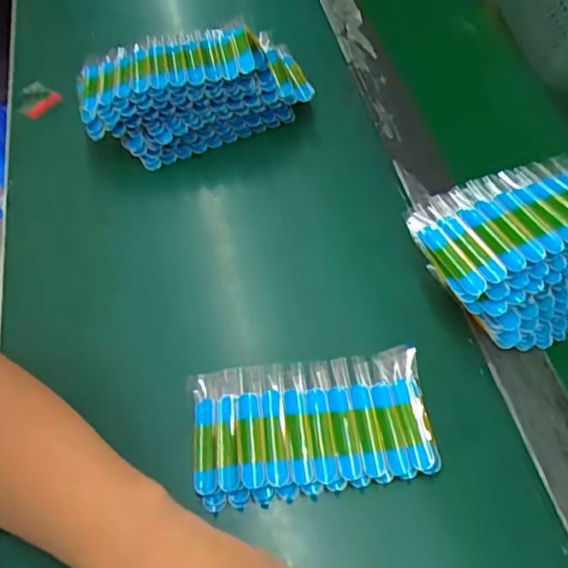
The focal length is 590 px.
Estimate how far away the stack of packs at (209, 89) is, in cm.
53.3
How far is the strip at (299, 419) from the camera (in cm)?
39.2
